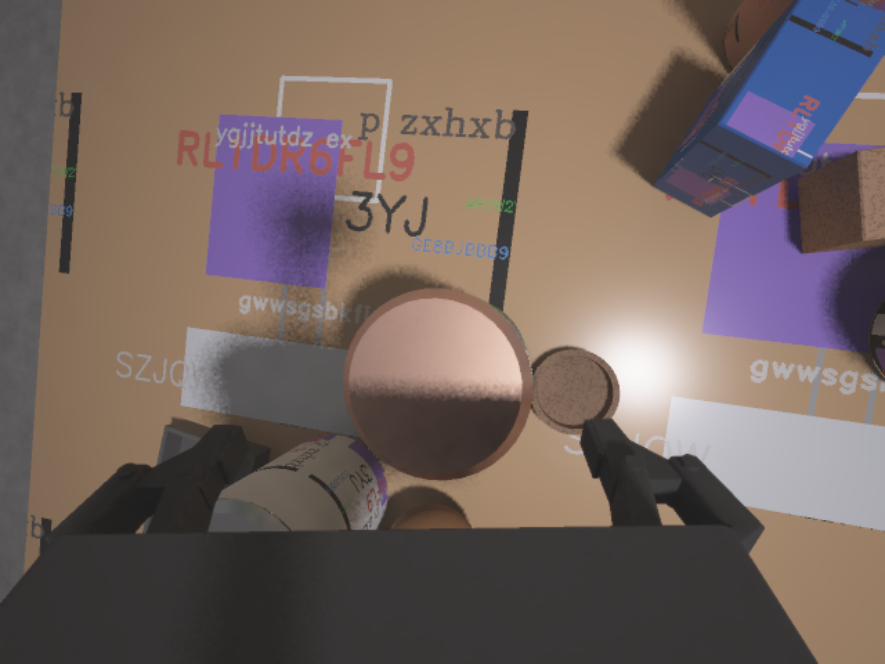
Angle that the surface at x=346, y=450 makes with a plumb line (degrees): 0°
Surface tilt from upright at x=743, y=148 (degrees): 0°
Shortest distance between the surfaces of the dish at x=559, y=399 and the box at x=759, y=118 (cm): 9.9 cm
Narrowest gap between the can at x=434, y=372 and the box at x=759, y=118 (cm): 11.0 cm
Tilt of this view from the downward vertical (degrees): 10°
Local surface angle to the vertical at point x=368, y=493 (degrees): 0°
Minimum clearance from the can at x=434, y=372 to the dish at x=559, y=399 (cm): 0.4 cm
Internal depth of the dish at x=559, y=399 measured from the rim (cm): 0.7 cm
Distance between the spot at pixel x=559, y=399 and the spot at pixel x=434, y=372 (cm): 12.4 cm
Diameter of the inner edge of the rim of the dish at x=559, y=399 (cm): 4.3 cm
